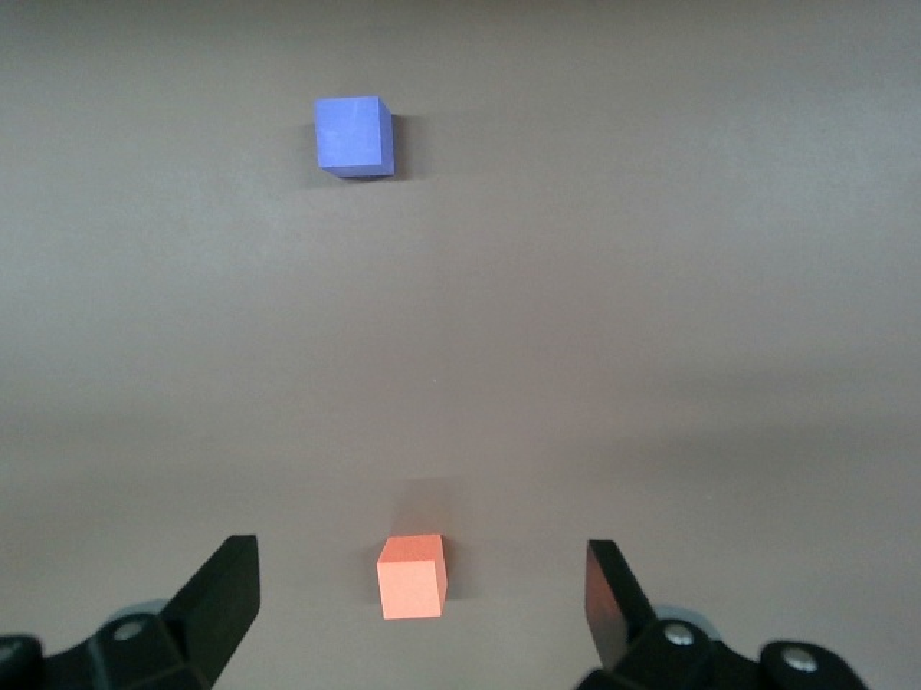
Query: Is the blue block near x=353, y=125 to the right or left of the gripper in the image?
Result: left
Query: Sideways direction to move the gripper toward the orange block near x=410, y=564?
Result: left
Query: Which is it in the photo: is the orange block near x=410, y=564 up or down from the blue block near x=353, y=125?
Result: down
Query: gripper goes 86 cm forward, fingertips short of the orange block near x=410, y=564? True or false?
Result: false
